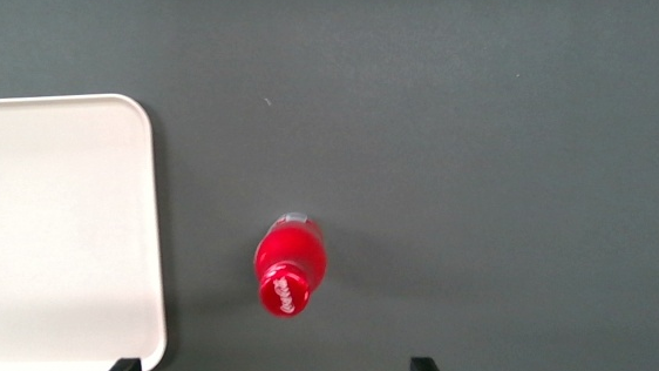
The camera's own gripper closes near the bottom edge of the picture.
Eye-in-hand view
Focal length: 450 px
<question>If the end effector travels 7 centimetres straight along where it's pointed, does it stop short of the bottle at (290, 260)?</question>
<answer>Yes</answer>
